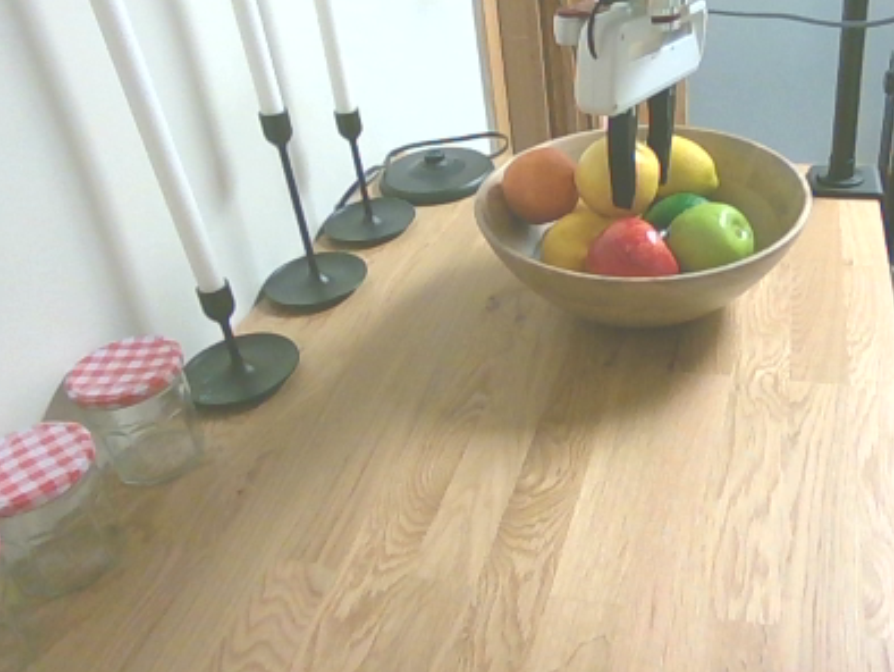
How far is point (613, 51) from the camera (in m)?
0.70
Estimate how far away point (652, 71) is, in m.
0.77
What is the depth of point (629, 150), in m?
0.79
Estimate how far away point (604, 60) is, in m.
0.71
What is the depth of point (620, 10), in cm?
73.0
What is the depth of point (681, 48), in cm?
82.4
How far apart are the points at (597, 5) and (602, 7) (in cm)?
0.6
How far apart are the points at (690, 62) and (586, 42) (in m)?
0.18
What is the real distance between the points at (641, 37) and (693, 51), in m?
0.12
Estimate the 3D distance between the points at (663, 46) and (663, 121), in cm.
8.0
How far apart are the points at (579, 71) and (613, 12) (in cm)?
5.5
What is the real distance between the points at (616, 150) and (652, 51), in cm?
9.1
